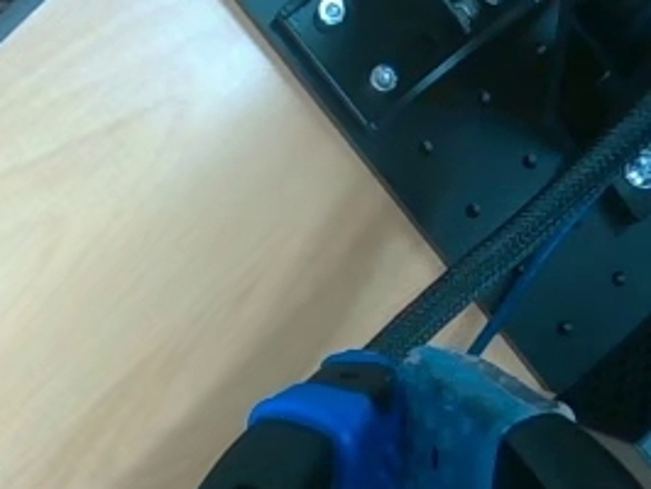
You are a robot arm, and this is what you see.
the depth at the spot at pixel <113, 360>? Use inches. ~14.0 inches
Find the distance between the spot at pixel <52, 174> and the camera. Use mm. ~354 millimeters
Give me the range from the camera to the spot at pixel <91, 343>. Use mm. ~354 millimeters
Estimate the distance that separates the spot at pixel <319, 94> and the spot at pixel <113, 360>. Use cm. ~12.6 centimeters
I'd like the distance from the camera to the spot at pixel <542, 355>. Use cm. ~38.2 centimeters
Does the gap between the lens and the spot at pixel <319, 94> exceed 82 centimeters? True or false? false
